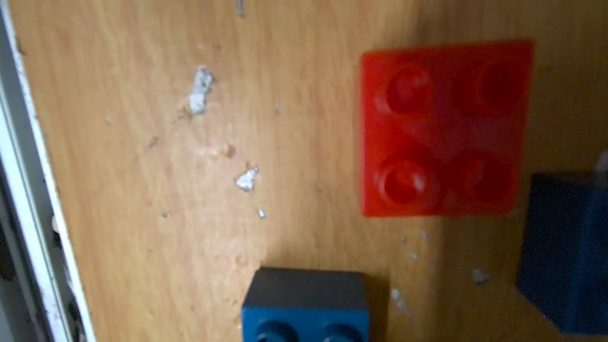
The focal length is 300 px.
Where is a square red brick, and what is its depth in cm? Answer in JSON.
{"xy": [445, 129], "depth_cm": 6.0}
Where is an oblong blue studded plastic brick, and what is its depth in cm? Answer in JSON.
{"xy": [305, 336], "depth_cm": 7.5}
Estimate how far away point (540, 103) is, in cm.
7.3
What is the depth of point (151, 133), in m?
0.086
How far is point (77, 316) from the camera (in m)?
0.136
